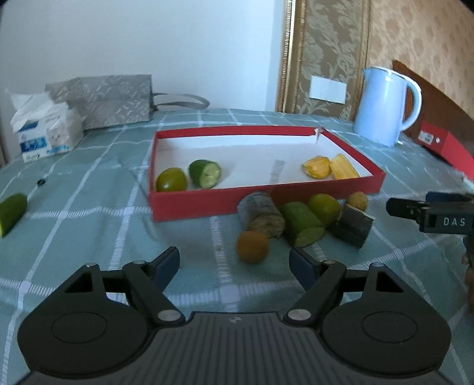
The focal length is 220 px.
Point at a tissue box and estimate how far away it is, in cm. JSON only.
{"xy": [58, 133], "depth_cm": 30.7}
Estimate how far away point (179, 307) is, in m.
0.135
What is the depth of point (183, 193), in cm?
19.3
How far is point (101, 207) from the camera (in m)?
0.216
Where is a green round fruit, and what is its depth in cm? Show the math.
Pixel: (326, 209)
Endpoints: (314, 194), (336, 220)
Size in the image = √((336 - 314)² + (220 - 194)²) = 34 px
True size ≈ 3.4 cm
Distance = focal length × true size / size in the image = 220 × 3.4 / 34 = 22.0 cm
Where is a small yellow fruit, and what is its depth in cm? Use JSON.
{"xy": [316, 167], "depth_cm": 29.3}
